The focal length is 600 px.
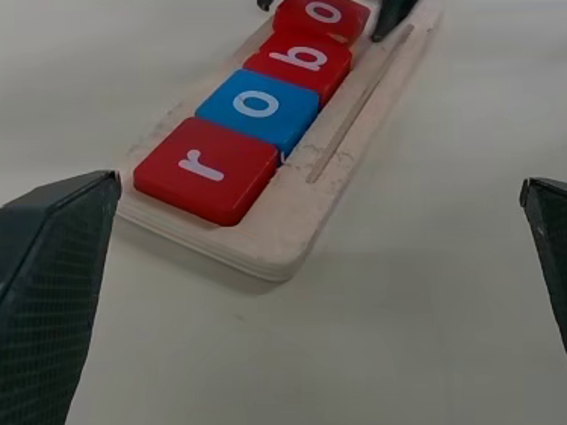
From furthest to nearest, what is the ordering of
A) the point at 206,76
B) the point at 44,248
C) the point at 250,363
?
the point at 206,76, the point at 250,363, the point at 44,248

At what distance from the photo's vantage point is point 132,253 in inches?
5.72

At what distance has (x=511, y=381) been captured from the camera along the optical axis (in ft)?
0.399

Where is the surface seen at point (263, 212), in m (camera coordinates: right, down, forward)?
(-0.005, 0.000, 0.148)

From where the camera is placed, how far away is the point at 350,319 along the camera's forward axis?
136 millimetres

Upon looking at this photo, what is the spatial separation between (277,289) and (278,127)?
0.048m

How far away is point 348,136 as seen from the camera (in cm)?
17.1

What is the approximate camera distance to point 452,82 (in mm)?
204

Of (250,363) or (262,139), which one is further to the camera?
(262,139)

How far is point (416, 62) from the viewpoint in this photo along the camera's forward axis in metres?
0.208

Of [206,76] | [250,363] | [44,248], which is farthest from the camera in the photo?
[206,76]

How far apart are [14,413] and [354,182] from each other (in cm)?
11.8

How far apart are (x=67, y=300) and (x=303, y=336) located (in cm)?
6.5

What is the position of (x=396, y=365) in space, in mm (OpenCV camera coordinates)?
(24, 32, 128)

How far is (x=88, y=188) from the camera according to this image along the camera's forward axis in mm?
89

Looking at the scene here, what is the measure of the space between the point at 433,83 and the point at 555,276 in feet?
0.397

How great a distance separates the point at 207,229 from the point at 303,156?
0.036m

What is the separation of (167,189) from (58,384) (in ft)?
0.248

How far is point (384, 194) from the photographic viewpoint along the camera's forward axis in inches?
6.50

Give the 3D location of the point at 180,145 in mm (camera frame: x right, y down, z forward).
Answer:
(-27, -18, 157)

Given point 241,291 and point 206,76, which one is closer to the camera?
point 241,291

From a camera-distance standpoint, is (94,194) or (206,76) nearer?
(94,194)

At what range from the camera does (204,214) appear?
0.145 metres
